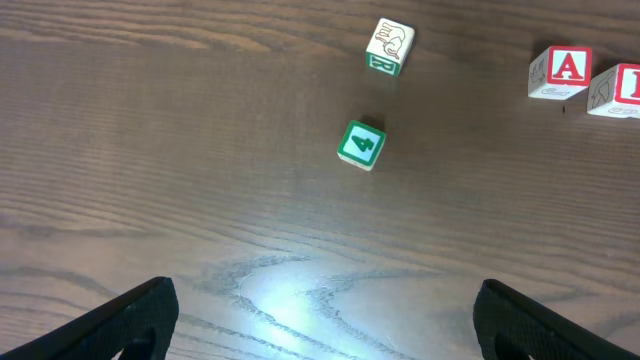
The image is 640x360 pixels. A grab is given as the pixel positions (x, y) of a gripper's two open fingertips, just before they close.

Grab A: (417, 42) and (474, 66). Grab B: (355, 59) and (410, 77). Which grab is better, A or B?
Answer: B

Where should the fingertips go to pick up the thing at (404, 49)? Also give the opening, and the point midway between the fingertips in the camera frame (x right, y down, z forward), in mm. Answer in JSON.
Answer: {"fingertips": [[361, 43], [417, 65]], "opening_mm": 52, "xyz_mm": [57, -109, 279]}

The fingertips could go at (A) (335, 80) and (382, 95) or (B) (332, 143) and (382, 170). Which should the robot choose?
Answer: B

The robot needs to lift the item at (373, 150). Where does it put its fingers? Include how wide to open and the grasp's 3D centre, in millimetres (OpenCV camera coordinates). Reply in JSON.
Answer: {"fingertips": [[333, 137], [390, 161]], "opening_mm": 52, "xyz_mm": [33, -26, 276]}

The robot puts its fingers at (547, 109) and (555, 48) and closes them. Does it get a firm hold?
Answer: Yes

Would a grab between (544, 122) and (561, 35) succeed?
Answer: Yes

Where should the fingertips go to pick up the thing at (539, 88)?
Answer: [[536, 39], [561, 120]]

